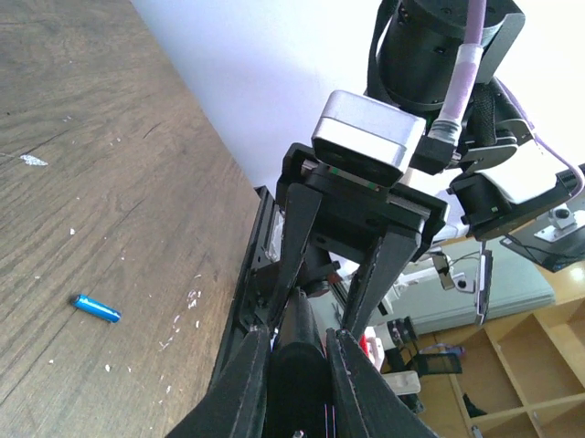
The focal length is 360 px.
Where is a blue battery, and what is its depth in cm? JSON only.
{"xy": [82, 301], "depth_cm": 30.2}
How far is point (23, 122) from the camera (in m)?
0.328
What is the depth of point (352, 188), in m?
0.204
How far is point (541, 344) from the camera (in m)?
3.308
